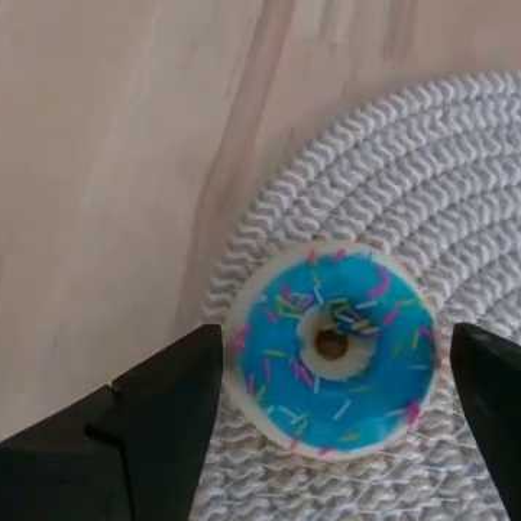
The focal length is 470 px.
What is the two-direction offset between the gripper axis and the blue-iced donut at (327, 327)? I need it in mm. left by 4 and up by 7
